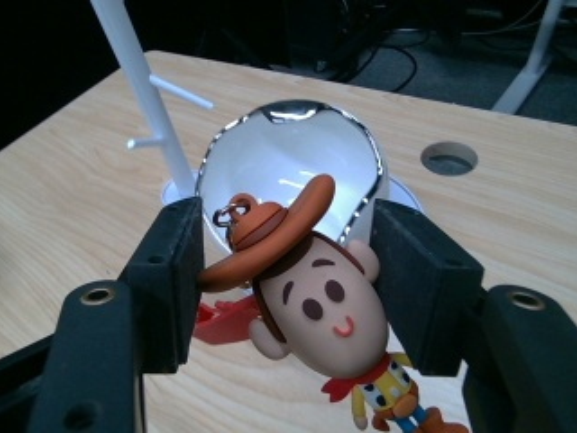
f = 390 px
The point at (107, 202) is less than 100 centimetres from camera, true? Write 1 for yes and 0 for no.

1

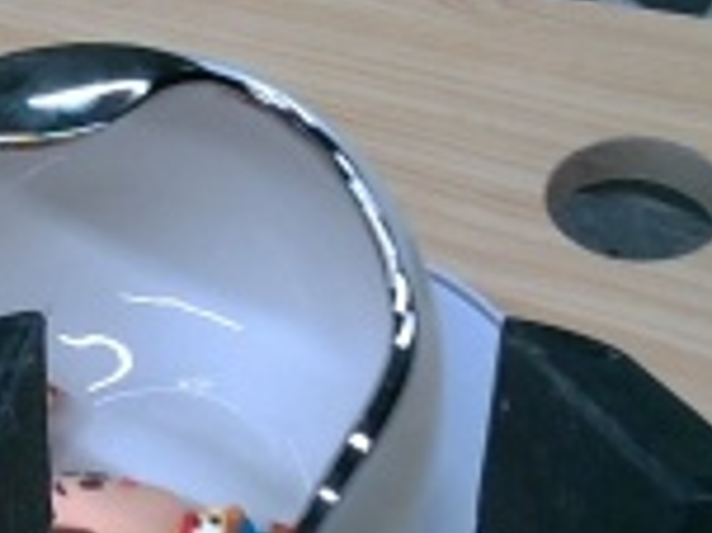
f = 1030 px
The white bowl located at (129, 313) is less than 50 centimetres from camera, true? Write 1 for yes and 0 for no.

1

